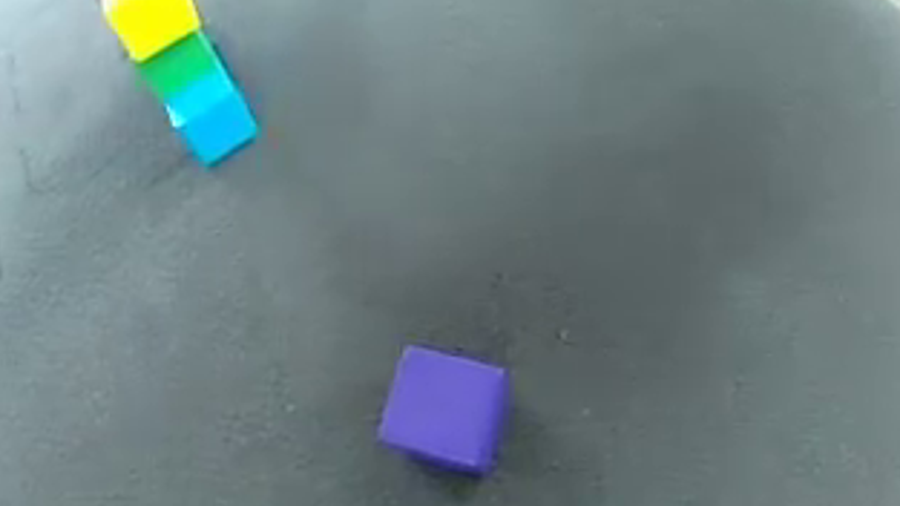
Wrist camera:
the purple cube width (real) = 34mm.
